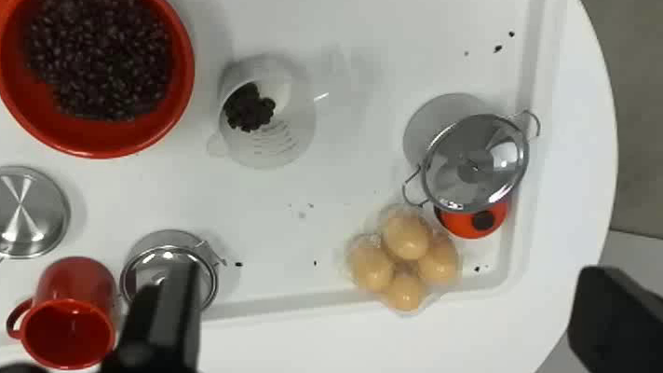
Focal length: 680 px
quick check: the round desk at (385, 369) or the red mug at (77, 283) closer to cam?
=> red mug
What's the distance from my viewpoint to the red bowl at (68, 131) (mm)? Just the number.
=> 574
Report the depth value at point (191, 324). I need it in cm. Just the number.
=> 12.9
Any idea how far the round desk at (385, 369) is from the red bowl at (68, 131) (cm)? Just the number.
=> 45.1
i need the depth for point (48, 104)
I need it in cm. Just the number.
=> 57.4
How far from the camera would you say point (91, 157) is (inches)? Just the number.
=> 22.3
